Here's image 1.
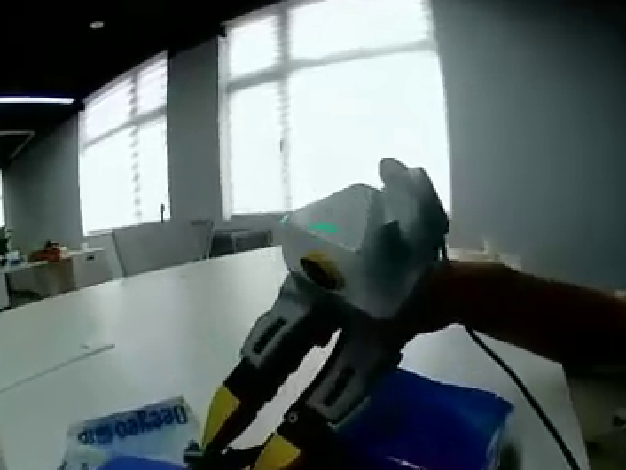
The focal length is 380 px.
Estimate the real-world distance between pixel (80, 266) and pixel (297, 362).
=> 3.37 m
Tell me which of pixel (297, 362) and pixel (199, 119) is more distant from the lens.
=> pixel (199, 119)
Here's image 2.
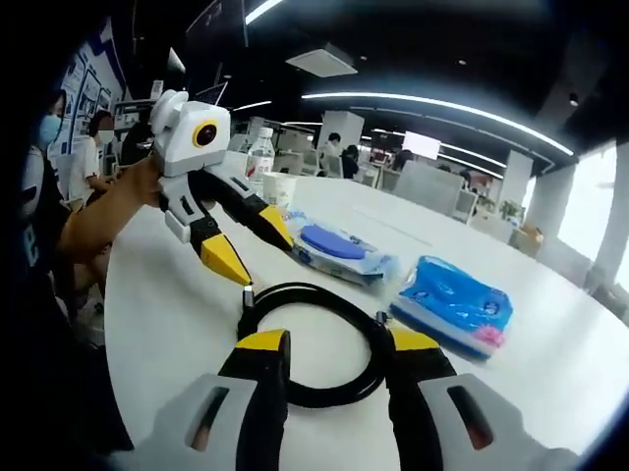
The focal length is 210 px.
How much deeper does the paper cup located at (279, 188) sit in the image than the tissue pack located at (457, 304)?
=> 0.18 m
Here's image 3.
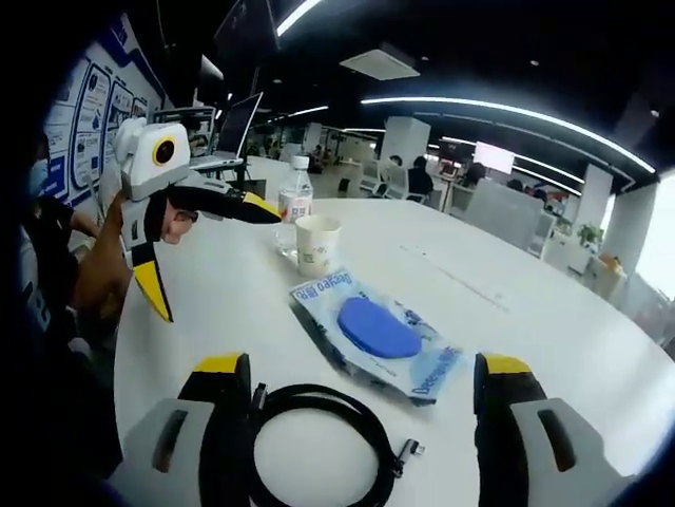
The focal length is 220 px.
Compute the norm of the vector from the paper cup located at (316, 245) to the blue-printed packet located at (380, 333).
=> 0.15 m
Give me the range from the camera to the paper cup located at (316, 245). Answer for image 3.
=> 0.32 m
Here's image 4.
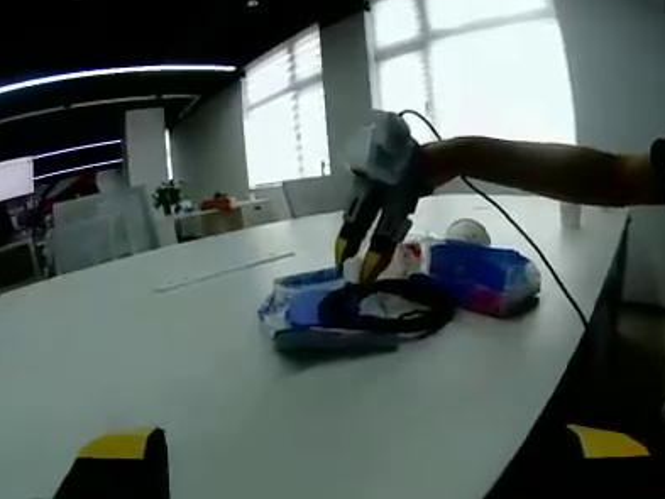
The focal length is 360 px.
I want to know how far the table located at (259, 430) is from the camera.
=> 0.21 m
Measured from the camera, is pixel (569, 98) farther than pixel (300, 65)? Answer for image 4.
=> no
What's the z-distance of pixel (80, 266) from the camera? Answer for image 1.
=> 2.90 m
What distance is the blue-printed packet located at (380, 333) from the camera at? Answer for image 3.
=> 0.24 m
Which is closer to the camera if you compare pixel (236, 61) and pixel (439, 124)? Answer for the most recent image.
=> pixel (439, 124)
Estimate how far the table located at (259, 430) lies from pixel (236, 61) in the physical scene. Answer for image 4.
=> 5.41 m
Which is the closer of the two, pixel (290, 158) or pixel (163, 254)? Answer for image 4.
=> pixel (163, 254)
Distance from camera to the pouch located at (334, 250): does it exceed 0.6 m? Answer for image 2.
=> no
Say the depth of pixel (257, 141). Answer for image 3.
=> 4.51 m
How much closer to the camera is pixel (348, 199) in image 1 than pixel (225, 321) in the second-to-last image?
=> 0.04 m
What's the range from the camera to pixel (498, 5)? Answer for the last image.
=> 2.01 m
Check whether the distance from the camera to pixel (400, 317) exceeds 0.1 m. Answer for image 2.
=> yes
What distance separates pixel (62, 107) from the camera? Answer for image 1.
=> 4.27 m
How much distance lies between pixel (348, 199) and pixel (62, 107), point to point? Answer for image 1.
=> 5.71 m
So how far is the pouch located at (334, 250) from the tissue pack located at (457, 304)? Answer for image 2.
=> 0.17 m
